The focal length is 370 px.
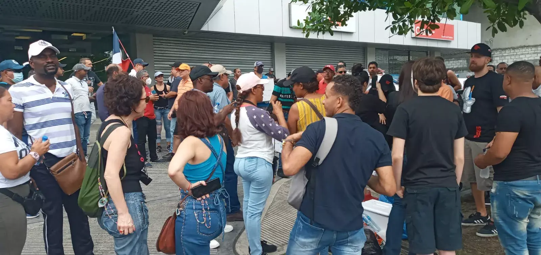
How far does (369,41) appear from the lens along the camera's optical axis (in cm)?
1778

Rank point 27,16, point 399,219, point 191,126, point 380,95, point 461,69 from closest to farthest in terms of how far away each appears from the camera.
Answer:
point 191,126 → point 399,219 → point 380,95 → point 27,16 → point 461,69

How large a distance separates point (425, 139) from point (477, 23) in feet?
79.9

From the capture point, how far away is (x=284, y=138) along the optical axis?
3572mm

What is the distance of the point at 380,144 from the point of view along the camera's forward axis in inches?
94.3

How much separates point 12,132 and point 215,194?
195cm

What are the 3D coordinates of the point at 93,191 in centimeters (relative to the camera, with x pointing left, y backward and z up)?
(122, -258, -44)

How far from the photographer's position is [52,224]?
10.7 feet

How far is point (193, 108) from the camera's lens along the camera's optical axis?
9.11 feet

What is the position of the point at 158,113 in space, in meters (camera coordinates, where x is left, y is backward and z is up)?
(2.72, -9.02, 0.35)

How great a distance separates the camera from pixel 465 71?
24625mm

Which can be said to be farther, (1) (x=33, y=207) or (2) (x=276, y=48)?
(2) (x=276, y=48)

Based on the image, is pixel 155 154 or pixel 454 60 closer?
pixel 155 154

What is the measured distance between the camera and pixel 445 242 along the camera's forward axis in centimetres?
278

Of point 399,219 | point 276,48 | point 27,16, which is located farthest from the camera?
point 276,48

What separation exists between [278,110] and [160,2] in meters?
7.82

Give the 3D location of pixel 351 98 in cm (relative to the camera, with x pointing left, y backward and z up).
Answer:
(-53, -246, 19)

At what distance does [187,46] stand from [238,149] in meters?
10.7

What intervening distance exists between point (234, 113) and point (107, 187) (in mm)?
1521

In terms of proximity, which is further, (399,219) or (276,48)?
(276,48)

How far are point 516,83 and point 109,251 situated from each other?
14.3 feet

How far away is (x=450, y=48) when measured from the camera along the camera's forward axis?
21.0m

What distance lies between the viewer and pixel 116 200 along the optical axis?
8.14 feet
